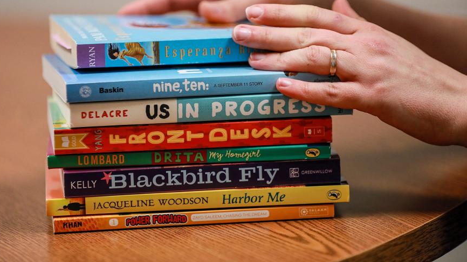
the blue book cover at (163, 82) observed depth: 23.3 inches
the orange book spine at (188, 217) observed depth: 24.1 inches
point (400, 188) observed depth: 26.5 inches
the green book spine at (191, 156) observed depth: 24.0 inches
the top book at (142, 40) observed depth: 24.1 inches
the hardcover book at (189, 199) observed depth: 24.0 inches
